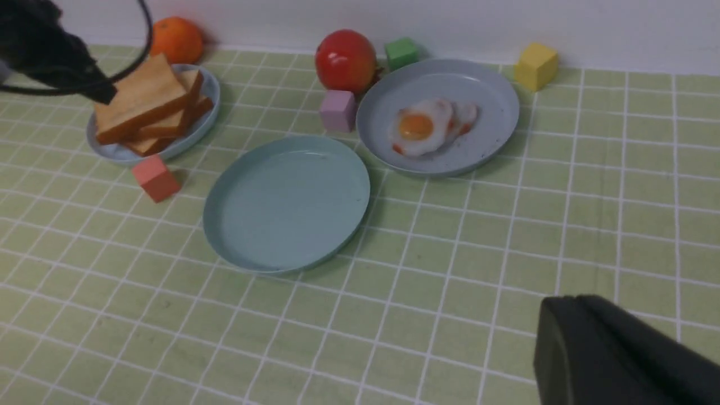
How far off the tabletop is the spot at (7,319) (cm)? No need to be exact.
Around 0 centimetres
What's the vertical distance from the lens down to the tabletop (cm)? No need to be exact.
Around 43 centimetres
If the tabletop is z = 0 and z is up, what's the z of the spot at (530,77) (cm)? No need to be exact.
Around 2 centimetres
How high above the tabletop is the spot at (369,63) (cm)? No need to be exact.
Around 5 centimetres
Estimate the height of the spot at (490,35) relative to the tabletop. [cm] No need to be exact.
Around 4 centimetres
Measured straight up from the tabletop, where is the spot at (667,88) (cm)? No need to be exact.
Around 0 centimetres
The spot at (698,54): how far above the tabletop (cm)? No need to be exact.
Around 2 centimetres
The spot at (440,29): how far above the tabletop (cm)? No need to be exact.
Around 4 centimetres
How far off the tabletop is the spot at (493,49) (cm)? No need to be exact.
Around 2 centimetres
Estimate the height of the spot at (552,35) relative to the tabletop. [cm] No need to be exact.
Around 4 centimetres
